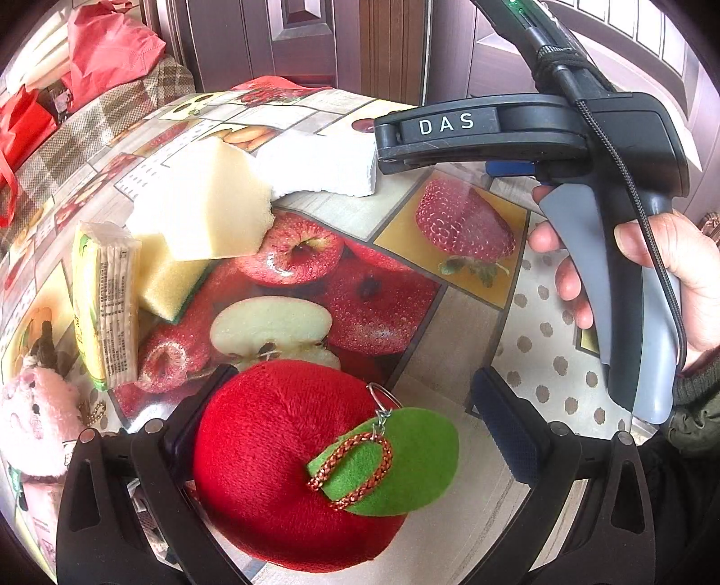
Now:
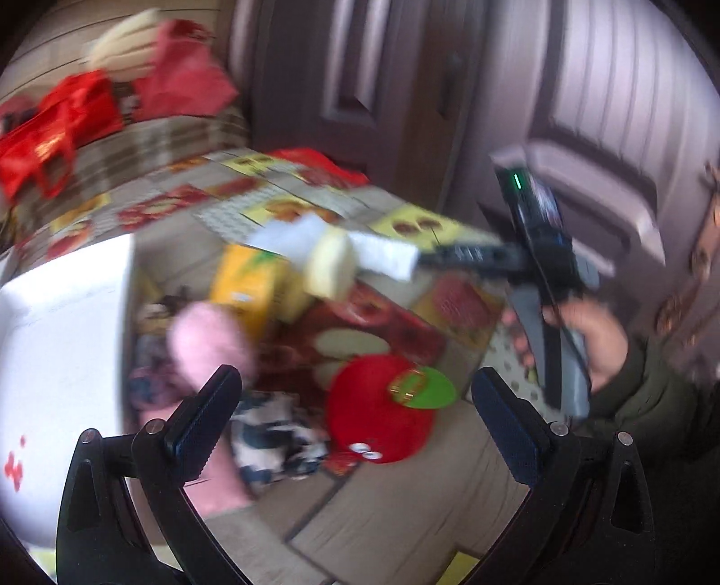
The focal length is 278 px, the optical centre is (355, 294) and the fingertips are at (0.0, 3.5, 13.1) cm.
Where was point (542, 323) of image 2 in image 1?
[606, 250]
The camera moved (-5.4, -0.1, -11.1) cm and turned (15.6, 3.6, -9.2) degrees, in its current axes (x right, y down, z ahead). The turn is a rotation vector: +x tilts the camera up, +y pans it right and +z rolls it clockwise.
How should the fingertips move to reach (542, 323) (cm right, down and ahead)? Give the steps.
Same point in image 1: (606, 250)
Lens distortion: too large to triangulate
Estimated depth ~ 19.0 cm
Right of the camera ~ 15.4 cm
Down from the camera ~ 2.3 cm
From the fingertips = (right, down, depth) - fingertips = (15.4, 2.3, 19.0) - (0.0, 3.5, 13.1) = (15.4, -1.2, 5.9) cm
Between the fingers? no
